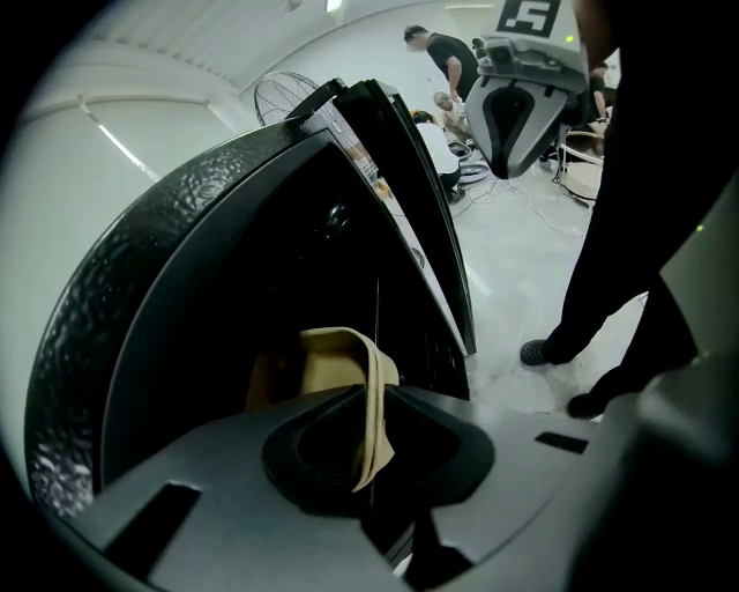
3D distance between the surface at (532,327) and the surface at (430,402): 1072 millimetres.
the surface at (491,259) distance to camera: 1048 millimetres.
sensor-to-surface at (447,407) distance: 67 millimetres.
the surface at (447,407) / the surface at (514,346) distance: 1015 millimetres.
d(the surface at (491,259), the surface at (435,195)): 1129 millimetres.
